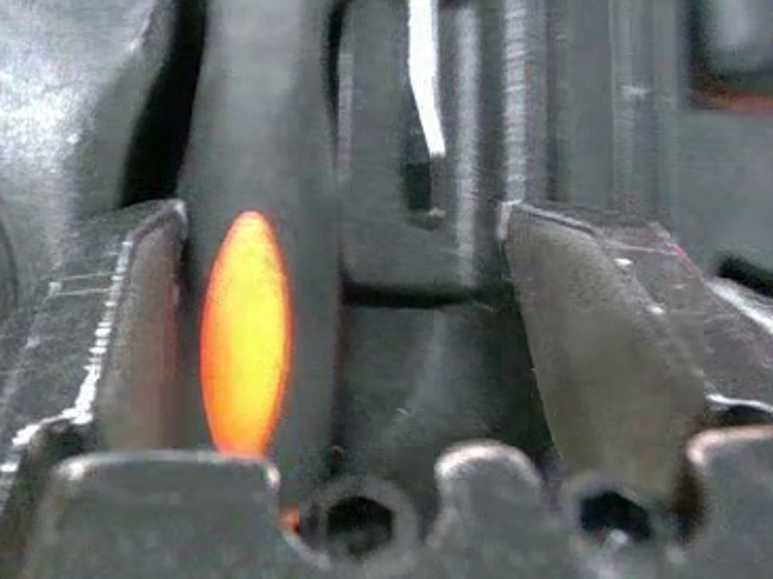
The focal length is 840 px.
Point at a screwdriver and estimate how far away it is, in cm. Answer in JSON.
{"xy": [251, 276], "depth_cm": 9.6}
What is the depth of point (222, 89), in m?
0.106
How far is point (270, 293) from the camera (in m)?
0.097
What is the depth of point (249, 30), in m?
0.108
